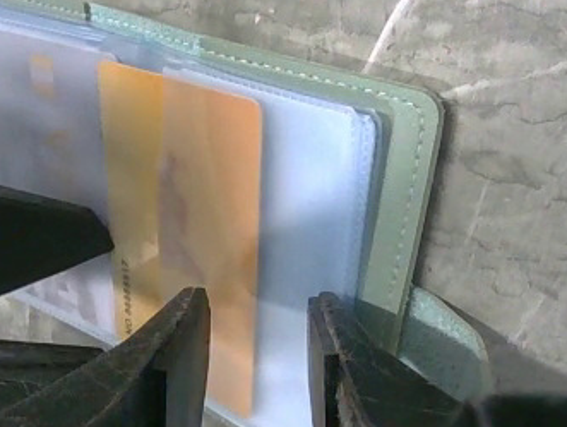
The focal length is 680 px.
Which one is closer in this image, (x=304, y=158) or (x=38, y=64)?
(x=304, y=158)

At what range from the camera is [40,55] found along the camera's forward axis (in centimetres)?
18.2

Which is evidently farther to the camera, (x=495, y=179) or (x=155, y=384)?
(x=495, y=179)

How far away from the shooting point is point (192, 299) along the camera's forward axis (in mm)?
143

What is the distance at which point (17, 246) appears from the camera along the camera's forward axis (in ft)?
0.600

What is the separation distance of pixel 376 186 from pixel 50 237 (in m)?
0.096

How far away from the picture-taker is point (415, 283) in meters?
0.141

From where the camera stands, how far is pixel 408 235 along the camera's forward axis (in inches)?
5.33

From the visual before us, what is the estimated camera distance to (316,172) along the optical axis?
0.141 metres

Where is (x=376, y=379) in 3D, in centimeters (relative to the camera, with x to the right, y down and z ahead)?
(1.3, 2.3, 9.3)

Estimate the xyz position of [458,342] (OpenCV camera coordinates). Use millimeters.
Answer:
(36, 26, 138)

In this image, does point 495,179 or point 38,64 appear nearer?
point 495,179

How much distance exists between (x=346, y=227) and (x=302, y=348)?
3.6 centimetres

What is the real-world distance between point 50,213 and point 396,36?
104 mm

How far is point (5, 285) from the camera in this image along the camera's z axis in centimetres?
18.9

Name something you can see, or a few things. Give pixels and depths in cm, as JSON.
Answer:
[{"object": "orange card", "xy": [179, 210], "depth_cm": 16.7}, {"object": "card holder", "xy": [410, 201], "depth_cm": 13.3}]

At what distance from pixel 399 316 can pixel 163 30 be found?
0.087 metres

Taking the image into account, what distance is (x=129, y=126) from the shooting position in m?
0.168
